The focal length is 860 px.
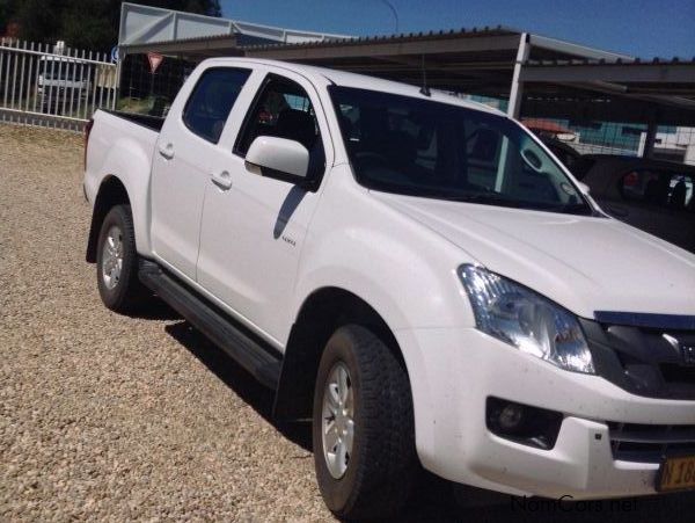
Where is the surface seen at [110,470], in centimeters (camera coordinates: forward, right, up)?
(382, -105, -92)

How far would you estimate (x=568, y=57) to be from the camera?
35.8 feet

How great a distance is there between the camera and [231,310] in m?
4.64

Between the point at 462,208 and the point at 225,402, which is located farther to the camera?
the point at 225,402

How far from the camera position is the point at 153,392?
4820 millimetres

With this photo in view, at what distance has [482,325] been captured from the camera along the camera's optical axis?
3000 millimetres

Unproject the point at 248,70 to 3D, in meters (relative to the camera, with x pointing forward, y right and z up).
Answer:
(5.25, -0.60, 1.16)

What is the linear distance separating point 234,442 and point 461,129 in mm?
2070

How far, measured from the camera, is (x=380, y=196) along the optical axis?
12.5 feet

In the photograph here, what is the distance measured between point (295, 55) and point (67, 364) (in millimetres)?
11001

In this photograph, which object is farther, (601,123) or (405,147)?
(601,123)

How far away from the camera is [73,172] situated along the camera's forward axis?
15375 millimetres

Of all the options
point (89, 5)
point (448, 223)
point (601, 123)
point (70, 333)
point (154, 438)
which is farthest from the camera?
point (89, 5)

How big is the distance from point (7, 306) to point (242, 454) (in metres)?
2.80

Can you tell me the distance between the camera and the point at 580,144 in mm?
20781

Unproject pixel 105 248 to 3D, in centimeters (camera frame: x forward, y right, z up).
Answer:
(632, -176, 9)

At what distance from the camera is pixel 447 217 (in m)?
3.68

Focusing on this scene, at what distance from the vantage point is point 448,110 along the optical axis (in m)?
4.88

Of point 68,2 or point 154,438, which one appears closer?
point 154,438

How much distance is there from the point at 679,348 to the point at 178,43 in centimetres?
1842

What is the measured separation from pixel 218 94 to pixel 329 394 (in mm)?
2508

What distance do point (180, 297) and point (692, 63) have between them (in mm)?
5889

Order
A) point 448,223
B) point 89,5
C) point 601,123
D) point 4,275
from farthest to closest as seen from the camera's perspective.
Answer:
point 89,5, point 601,123, point 4,275, point 448,223
